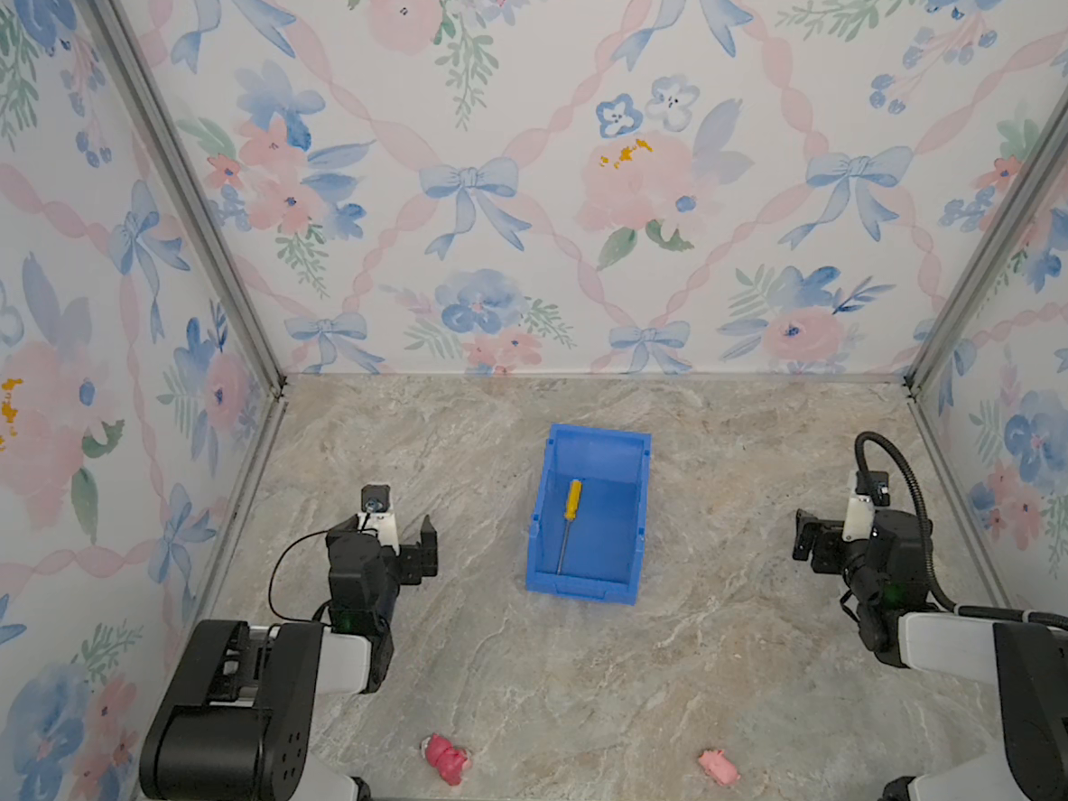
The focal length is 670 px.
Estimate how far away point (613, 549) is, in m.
1.007
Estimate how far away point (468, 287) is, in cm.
111.5
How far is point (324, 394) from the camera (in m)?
1.212
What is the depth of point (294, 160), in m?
0.948
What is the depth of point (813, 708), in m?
0.863
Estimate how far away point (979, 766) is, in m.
0.564
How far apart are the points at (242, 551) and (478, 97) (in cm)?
72.8
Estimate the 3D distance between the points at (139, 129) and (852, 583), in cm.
106.2
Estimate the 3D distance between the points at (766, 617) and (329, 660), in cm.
60.0
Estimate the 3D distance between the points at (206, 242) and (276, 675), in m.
0.770
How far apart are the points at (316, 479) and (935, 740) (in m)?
0.948
